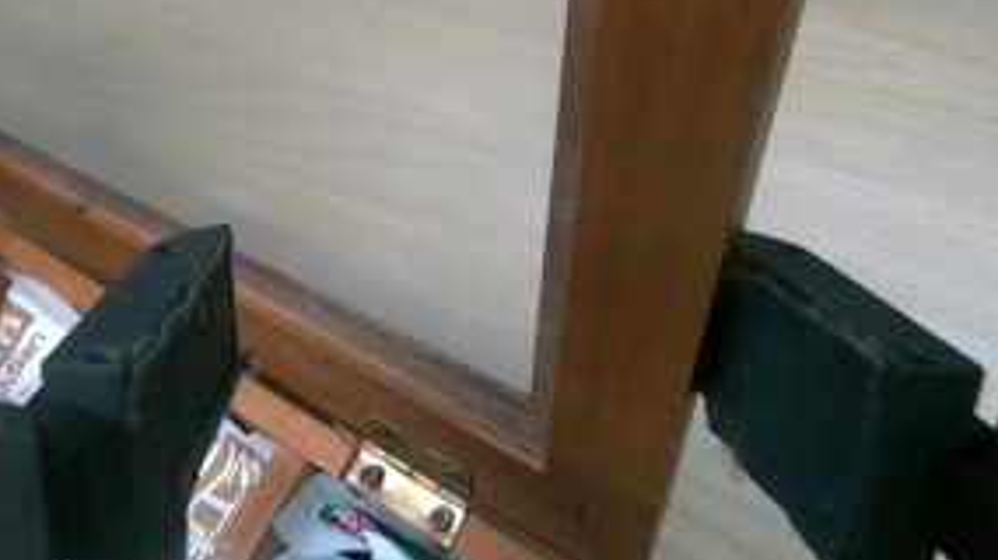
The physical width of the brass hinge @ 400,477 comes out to 1.2 centimetres.
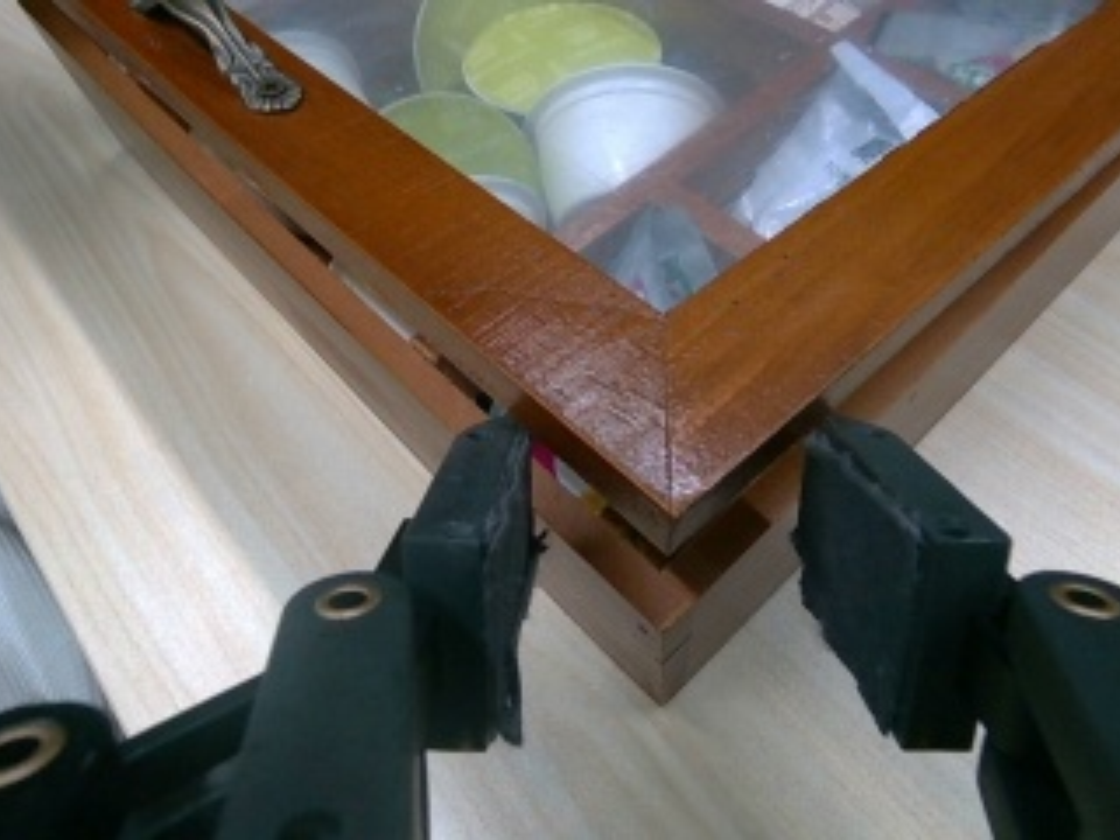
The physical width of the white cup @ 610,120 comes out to 4.0 centimetres.
